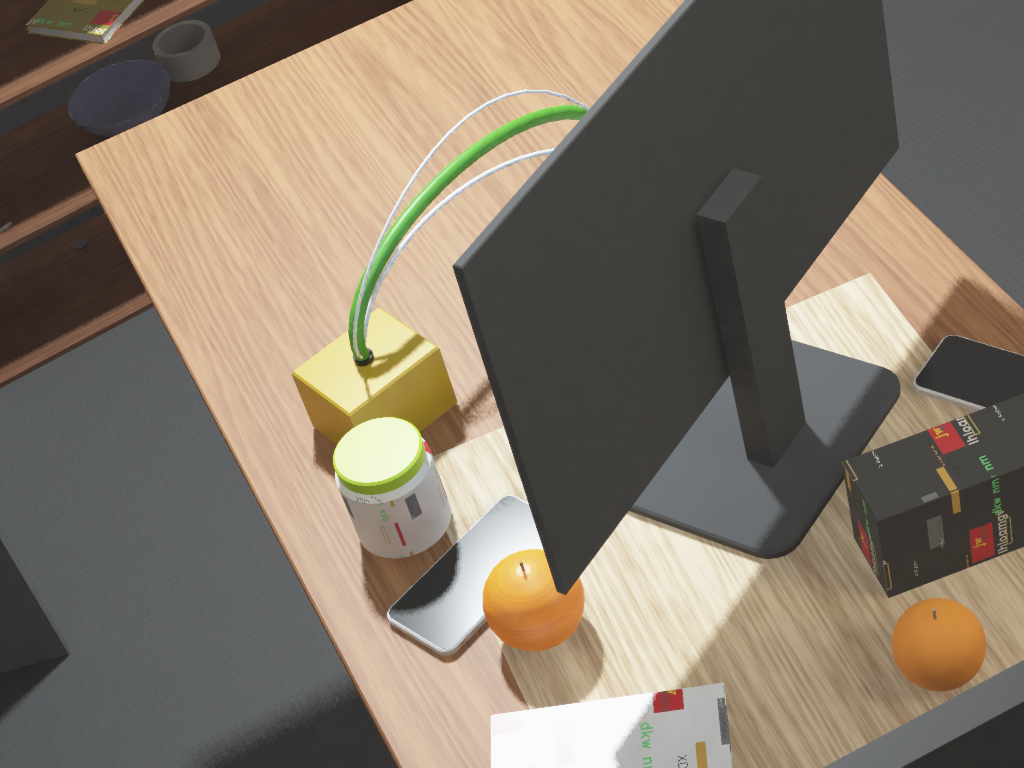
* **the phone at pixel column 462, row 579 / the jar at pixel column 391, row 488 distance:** 10 cm
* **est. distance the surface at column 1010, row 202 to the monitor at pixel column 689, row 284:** 158 cm
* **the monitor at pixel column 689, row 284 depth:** 160 cm
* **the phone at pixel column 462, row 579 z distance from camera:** 174 cm
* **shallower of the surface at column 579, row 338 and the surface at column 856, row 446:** the surface at column 579, row 338
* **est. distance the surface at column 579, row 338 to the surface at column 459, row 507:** 36 cm
